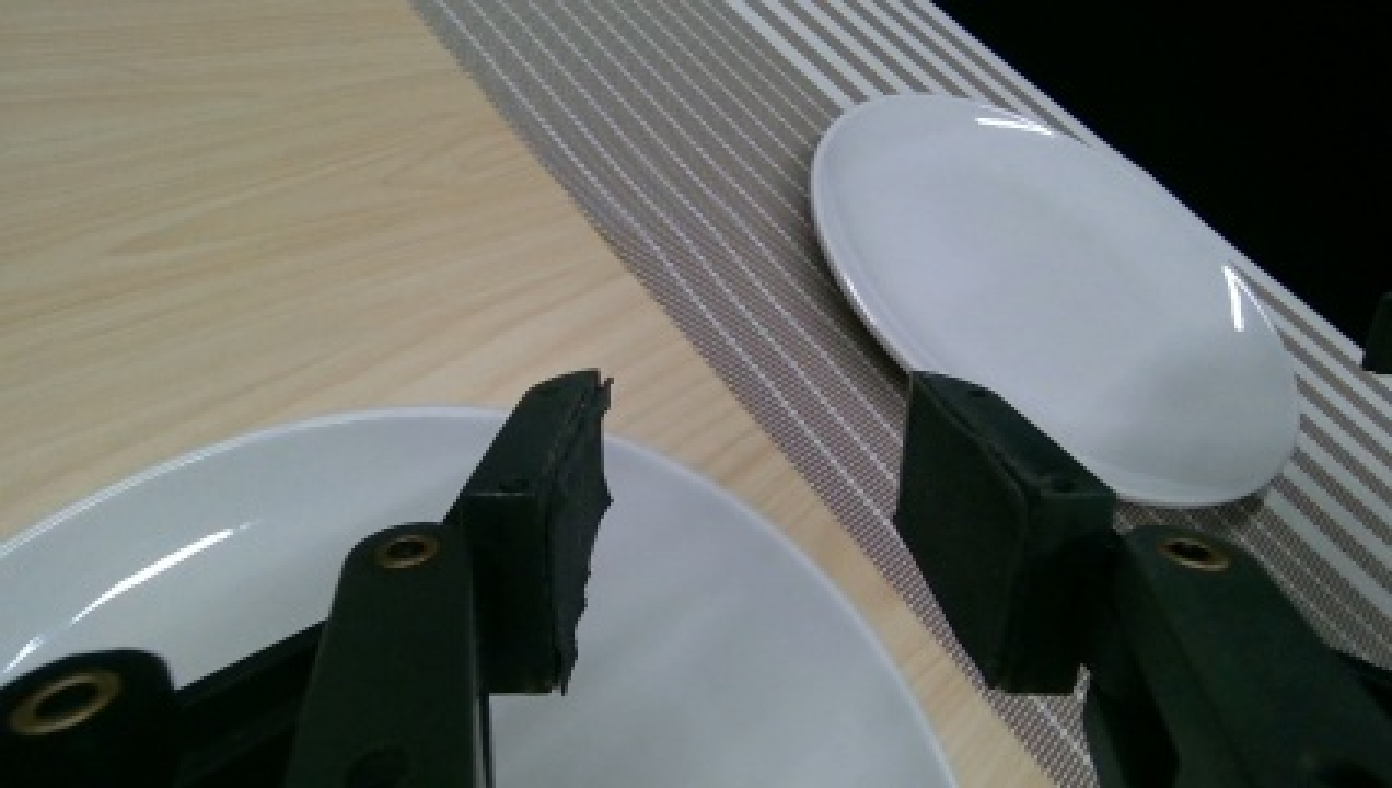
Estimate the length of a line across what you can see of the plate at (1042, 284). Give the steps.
Physical size ≈ 20.2 cm
Opposite edges: (818, 146), (1295, 430)
Apparent size = √((1295 - 818)² + (430 - 146)²) = 555 px
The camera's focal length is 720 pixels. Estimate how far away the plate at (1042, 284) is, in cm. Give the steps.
Depth = focal length · physical size / apparent size = 720 · 20.2 / 555 = 26.2 cm
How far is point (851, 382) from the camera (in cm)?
23.3
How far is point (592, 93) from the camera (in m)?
0.28
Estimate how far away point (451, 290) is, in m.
0.21
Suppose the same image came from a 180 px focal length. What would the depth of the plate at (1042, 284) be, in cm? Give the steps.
Depth = focal length · physical size / apparent size = 180 · 20.2 / 555 = 6.6 cm
